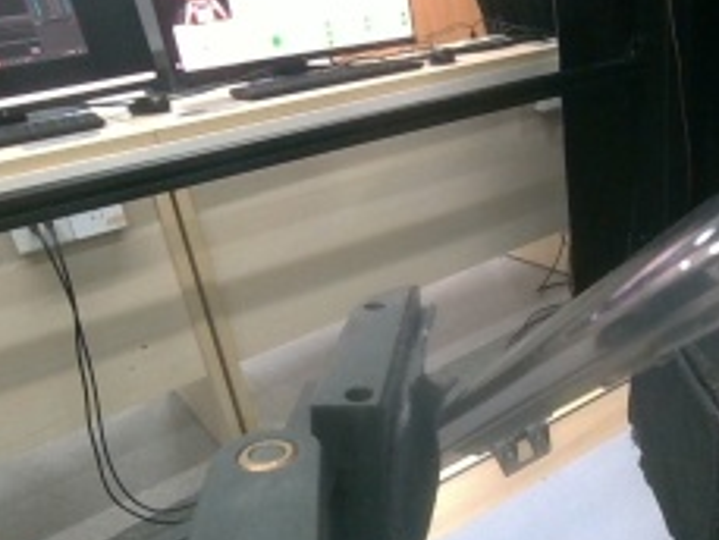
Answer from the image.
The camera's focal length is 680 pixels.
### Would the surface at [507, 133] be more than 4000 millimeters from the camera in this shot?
No

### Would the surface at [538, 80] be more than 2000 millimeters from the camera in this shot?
No

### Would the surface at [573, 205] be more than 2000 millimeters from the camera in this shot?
No

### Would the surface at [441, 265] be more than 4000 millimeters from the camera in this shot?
No

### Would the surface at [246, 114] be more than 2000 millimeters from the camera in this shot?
No

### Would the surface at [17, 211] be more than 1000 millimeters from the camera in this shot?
No

